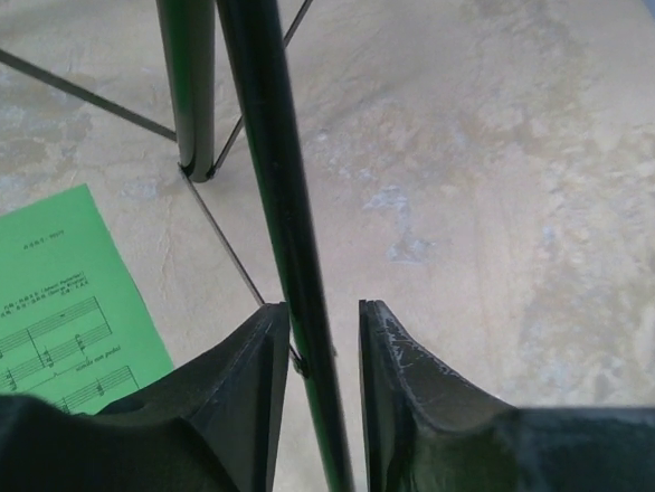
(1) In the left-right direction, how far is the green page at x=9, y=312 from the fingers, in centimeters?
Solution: 17.5 cm to the left
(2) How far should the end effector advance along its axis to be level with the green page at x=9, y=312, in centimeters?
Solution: 5.8 cm
